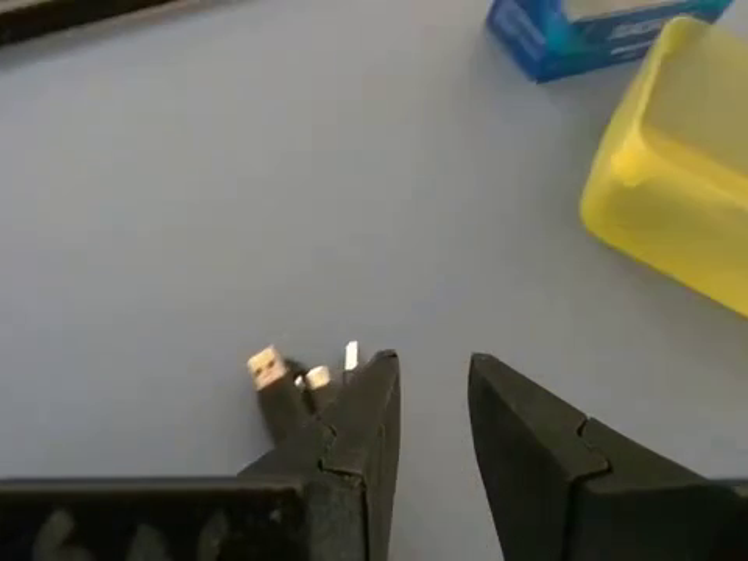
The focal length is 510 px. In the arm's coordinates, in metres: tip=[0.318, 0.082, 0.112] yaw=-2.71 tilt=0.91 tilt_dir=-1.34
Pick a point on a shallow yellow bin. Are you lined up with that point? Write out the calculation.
Shallow yellow bin: at (740, 139)
Where the gripper would land if it went straight down: (347, 472)
Gap right in the image ≈ 0.260 m
Gap up in the image ≈ 0.226 m
Image right, in the arm's axes = (cos(yaw), sin(yaw)) = (cos(-2.71), sin(-2.71)) = (-0.908, -0.418)
Image up, in the arm's axes = (-sin(yaw), cos(yaw)) = (0.418, -0.908)
Move = gap right * image right + gap up * image up = 0.260 * (-0.908, -0.418) + 0.226 * (0.418, -0.908) = (-0.142, -0.314) m
Goal = tip + move = (0.318, 0.082) + (-0.142, -0.314) = (0.176, -0.232) m
Length of the move = sqrt((-0.142)^2 + (-0.314)^2) = 0.345 m
Lined up (within 0.02 m)? 0.345 >= 0.02, so no
